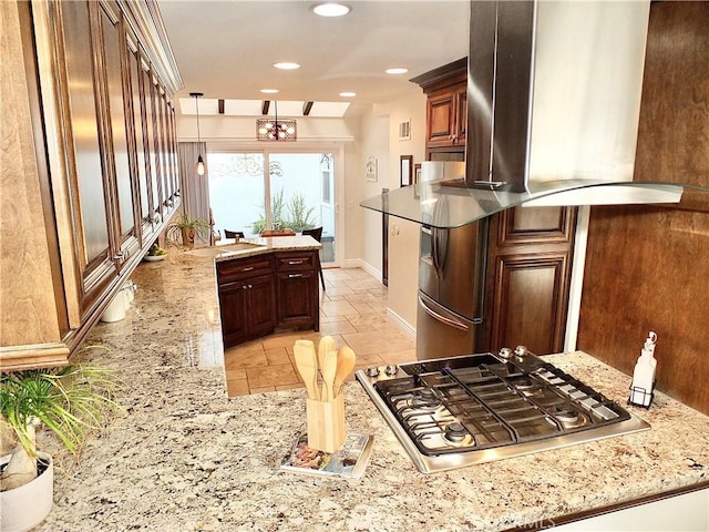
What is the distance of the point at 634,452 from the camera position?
1.36 metres

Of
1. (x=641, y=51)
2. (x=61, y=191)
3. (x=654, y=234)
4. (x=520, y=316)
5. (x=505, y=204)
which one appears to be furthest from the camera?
(x=520, y=316)

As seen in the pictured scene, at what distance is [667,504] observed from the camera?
1.29 m

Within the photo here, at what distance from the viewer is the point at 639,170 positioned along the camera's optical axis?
1.73m

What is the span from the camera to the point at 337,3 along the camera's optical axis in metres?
2.26

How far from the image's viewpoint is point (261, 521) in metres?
1.09

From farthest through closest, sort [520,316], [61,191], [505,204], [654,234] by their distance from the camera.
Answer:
[520,316] > [654,234] > [505,204] > [61,191]

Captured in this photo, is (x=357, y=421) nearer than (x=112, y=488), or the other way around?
(x=112, y=488)

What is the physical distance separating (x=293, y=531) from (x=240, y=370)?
3521mm

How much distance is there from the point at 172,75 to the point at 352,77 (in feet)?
4.93

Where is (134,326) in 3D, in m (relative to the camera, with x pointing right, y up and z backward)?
(-1.12, -0.31, -2.50)

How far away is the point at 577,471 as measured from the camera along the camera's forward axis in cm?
128

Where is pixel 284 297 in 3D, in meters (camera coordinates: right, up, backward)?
(-0.76, -0.34, -5.31)

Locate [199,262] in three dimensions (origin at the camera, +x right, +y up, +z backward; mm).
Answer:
(-1380, 35, -4379)

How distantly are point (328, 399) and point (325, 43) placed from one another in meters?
2.46

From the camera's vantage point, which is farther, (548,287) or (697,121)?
(548,287)

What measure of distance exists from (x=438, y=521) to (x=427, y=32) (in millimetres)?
2567

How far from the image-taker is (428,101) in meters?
4.55

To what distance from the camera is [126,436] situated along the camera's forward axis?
56.4 inches

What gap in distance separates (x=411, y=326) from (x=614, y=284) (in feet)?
11.8

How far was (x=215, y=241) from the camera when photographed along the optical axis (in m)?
5.67

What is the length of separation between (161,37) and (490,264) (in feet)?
7.98

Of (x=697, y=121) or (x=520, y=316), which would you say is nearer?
(x=697, y=121)
